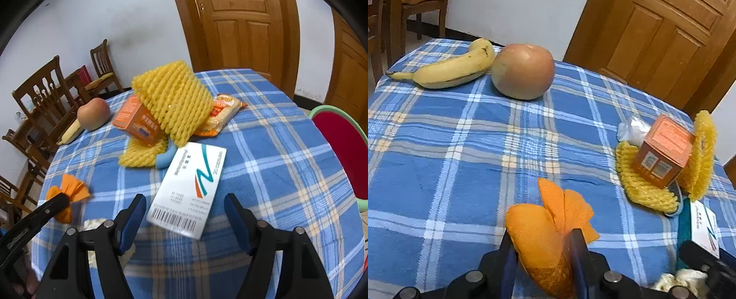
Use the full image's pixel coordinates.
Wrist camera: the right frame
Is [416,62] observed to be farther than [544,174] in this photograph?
Yes

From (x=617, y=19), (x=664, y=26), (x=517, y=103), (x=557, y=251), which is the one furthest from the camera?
(x=617, y=19)

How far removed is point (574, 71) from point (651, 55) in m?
1.27

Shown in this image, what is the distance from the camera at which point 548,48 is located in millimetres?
1395

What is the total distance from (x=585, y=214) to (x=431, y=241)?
0.10 meters

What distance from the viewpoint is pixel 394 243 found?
0.11m

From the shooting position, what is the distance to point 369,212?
0.368 ft

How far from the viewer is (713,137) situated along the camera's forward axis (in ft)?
0.56

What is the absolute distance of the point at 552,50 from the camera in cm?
139.2

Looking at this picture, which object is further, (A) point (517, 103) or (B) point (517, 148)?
(A) point (517, 103)

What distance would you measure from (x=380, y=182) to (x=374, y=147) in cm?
3.9

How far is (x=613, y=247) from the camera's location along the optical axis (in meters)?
0.16

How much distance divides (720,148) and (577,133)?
1.49 metres

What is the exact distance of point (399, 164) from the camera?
0.15 metres

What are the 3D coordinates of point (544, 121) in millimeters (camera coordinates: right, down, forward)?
(-8, -30, 241)

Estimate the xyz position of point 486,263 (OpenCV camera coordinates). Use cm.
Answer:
(-2.6, 4.4, 7.8)

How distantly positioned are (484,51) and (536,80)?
87mm

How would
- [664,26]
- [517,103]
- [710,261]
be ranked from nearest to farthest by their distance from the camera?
[710,261] < [517,103] < [664,26]

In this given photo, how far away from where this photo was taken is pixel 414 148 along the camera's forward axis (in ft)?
0.53

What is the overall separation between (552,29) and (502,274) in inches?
58.16

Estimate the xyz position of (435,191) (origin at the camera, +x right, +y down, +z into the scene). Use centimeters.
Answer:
(-8.3, 2.8, 14.3)

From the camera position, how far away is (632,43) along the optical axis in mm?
1360

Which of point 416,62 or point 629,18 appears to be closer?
point 416,62
